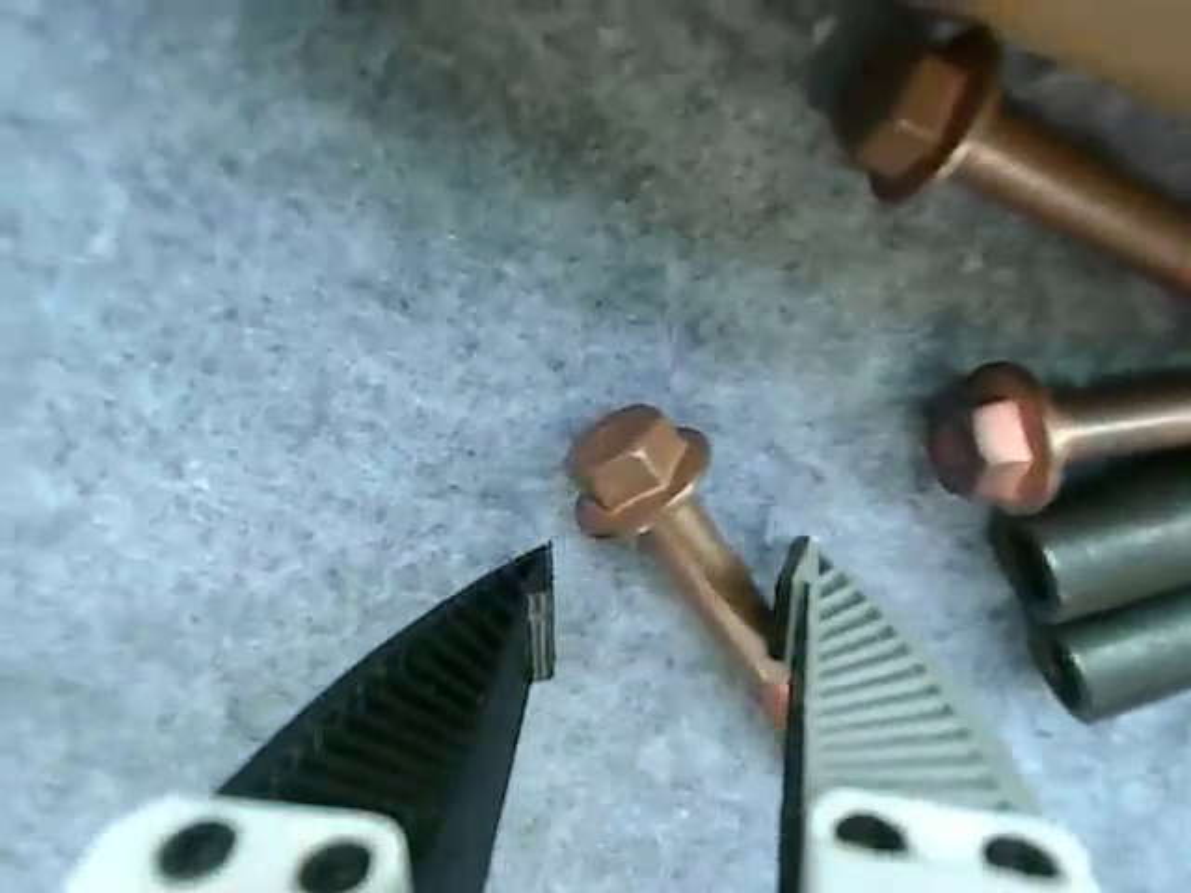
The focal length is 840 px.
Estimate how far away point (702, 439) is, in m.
0.112
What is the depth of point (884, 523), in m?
0.123
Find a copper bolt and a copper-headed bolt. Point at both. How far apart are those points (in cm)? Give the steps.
Copper bolt: at (635, 466), depth ~ 10.4 cm
Copper-headed bolt: at (1002, 438), depth ~ 10.4 cm
Difference in the image plane ~ 4.5 cm
Depth difference = 10.4 - 10.4 = 0.0 cm
Distance = sqrt(difference in the image plane**2 + depth difference**2) = sqrt(4.5**2 + 0.0**2) = 4.5 cm
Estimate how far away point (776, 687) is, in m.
0.121
